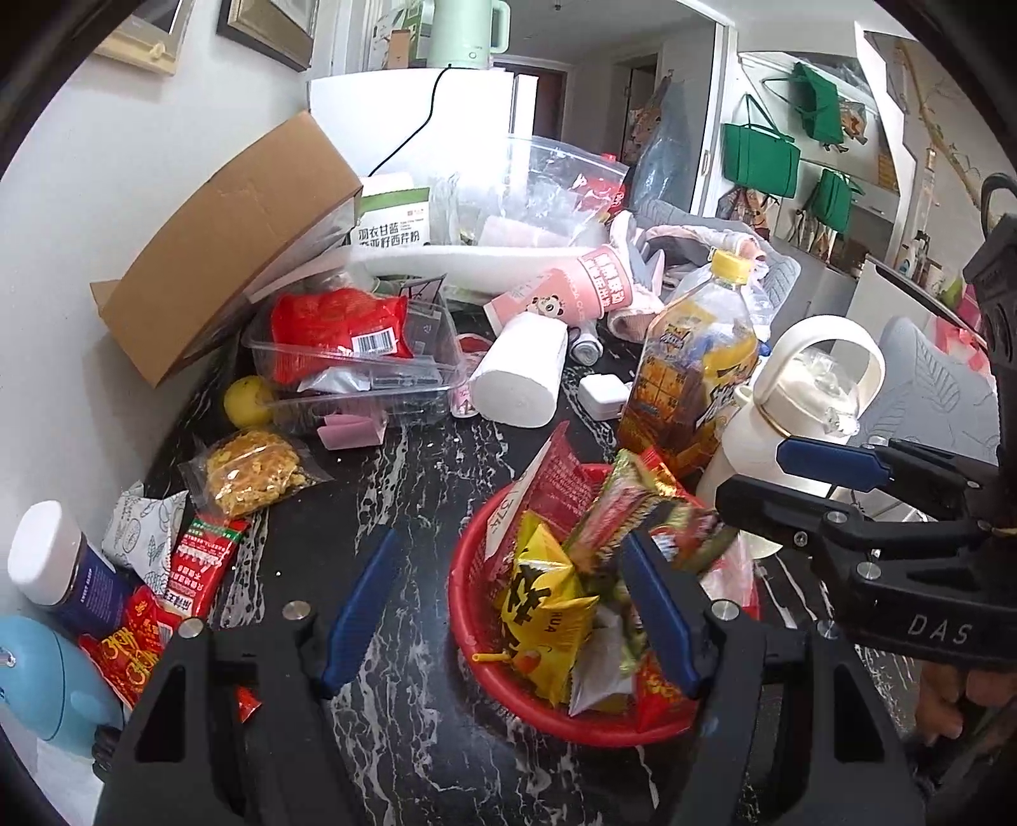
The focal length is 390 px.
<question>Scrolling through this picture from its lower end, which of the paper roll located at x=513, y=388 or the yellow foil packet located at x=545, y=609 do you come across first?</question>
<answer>the yellow foil packet</answer>
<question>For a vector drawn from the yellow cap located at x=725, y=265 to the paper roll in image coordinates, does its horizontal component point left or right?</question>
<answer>left</answer>
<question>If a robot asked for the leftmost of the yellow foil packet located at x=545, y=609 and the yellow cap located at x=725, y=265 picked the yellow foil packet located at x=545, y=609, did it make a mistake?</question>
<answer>no</answer>
